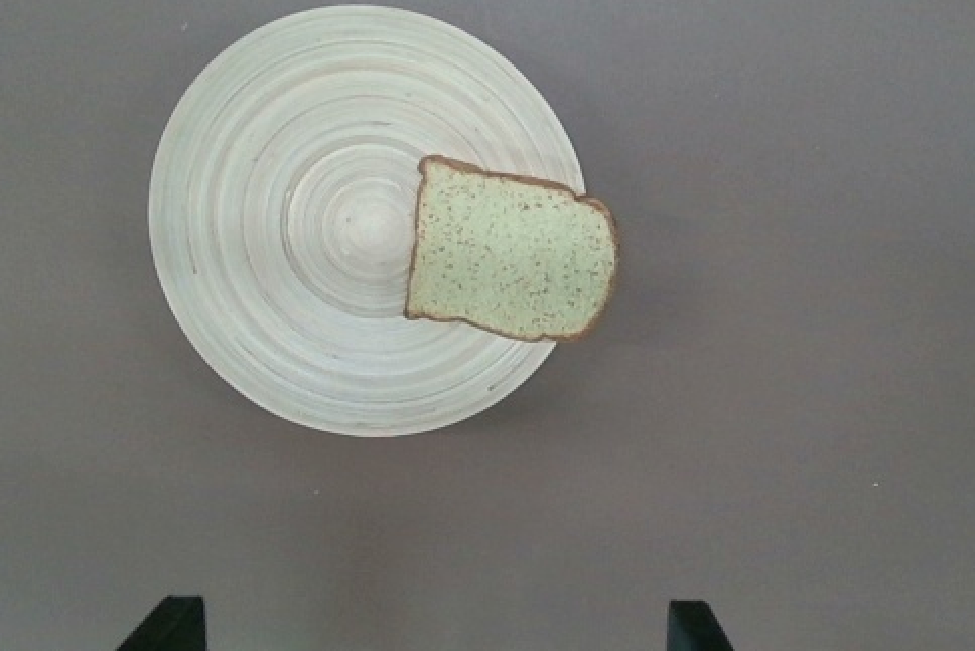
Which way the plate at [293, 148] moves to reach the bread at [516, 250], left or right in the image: right.
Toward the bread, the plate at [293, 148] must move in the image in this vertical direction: down.
